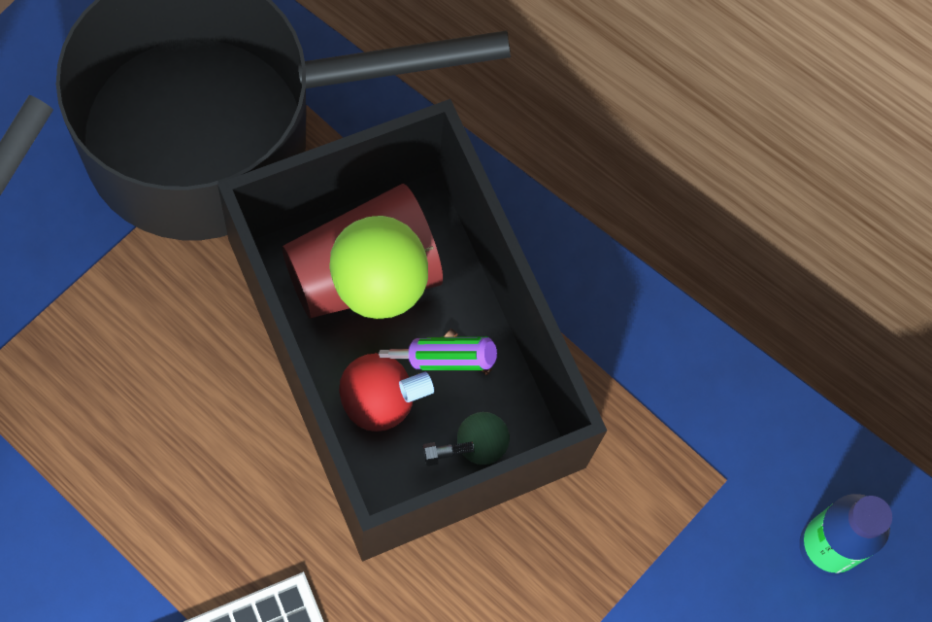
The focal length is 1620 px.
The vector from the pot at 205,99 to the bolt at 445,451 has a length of 0.4 meters.
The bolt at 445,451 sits 1.3 meters from the camera.
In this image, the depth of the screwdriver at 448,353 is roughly 1.3 meters.
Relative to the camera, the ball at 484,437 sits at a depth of 1.3 meters.
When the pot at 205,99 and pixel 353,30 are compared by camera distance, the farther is pixel 353,30.
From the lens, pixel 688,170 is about 1.5 meters away.
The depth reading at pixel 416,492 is 1.3 meters.
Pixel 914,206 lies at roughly 1.3 meters from the camera.
